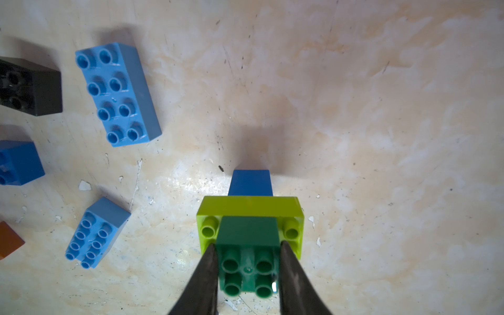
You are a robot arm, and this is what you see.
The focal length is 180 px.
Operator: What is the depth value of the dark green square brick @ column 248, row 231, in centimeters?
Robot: About 8.5 centimeters from the camera.
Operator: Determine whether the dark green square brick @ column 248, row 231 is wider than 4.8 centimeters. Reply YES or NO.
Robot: NO
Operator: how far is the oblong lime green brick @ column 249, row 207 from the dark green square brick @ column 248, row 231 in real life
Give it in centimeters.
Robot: I get 1.5 centimeters.
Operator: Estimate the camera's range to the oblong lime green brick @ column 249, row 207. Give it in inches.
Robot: Maybe 3.9 inches.
